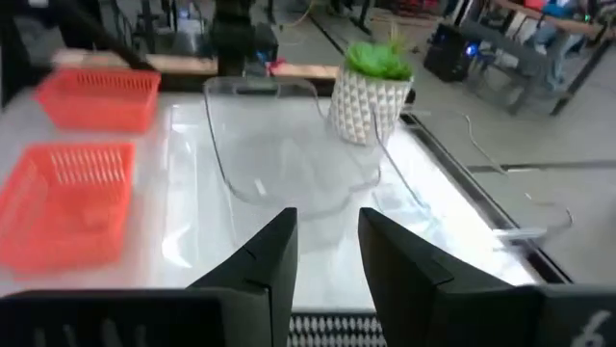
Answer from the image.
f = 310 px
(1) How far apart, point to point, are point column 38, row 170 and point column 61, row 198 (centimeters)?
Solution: 4 cm
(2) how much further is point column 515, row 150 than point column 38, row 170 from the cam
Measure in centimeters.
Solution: 195 cm
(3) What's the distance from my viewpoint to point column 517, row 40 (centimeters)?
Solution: 290 cm
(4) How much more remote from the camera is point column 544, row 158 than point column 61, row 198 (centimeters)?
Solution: 190 cm
